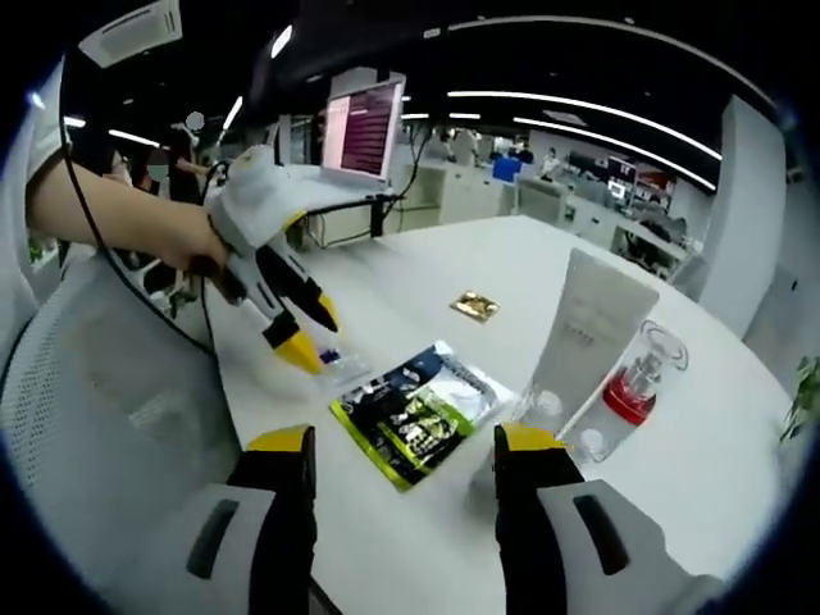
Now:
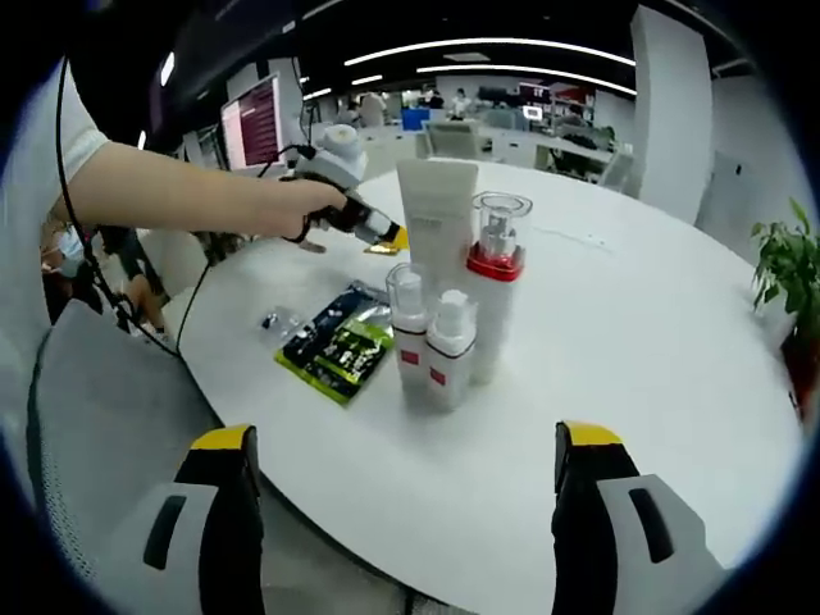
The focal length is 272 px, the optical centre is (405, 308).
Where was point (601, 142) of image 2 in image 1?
[675, 235]
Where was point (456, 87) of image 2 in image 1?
[548, 146]
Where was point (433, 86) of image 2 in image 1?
[525, 139]
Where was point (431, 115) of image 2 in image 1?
[522, 169]
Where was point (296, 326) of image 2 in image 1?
[362, 374]
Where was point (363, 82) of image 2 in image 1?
[460, 117]
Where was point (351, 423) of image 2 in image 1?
[404, 511]
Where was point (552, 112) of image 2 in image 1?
[632, 192]
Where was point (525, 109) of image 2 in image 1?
[610, 184]
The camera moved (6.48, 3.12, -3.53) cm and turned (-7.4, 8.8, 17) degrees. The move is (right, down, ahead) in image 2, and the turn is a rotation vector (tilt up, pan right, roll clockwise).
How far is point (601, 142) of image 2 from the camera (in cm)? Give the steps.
In image 1: (675, 235)
Lens distortion: too large to triangulate
Estimated depth ≈ 211.9 cm
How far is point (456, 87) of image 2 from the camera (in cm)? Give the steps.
In image 1: (548, 146)
Lens distortion: too large to triangulate
Estimated depth ≈ 396.9 cm
